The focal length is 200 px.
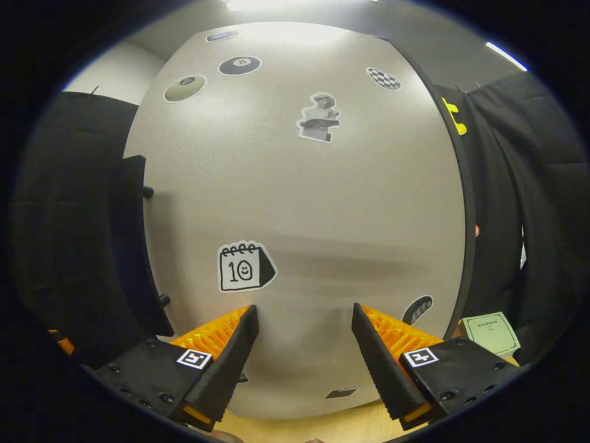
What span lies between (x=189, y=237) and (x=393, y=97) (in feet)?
0.91

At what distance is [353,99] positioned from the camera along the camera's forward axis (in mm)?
164

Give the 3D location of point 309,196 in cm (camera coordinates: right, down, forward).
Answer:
(1.1, -2.2, 15.1)

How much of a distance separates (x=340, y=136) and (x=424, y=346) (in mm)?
188

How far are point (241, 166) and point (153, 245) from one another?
10.5 centimetres

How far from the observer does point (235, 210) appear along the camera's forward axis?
5.65 inches

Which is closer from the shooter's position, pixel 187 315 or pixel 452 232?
pixel 187 315

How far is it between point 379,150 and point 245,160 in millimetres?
122

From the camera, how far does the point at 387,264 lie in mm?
157

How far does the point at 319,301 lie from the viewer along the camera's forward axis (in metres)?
0.15

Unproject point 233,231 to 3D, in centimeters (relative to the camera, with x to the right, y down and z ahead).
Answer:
(-4.7, 0.8, 14.3)

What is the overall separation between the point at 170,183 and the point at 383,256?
0.642ft

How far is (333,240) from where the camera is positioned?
0.15 m

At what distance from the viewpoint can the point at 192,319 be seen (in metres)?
0.13

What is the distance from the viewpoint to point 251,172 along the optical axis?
0.15m

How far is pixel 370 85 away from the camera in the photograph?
170 millimetres

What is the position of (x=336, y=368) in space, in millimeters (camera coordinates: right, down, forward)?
(41, 173, 145)

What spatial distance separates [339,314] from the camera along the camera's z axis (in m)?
0.15

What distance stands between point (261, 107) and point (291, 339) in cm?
23.7
